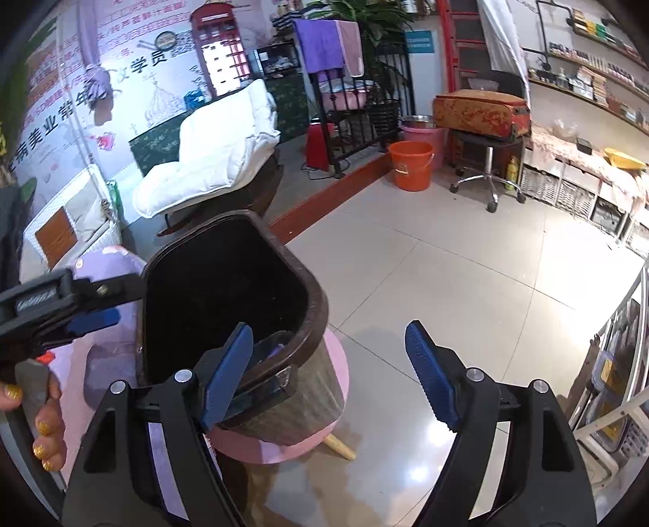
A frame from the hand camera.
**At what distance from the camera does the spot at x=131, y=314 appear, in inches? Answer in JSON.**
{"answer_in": 9.5}

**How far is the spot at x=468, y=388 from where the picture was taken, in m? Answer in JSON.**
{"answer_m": 0.064}

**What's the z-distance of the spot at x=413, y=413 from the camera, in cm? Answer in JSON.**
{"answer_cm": 59.5}

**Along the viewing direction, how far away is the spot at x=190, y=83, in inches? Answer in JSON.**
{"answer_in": 70.6}

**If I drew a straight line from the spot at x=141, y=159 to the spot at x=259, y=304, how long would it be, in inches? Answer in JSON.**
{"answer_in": 81.1}

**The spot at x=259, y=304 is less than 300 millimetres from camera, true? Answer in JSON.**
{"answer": false}

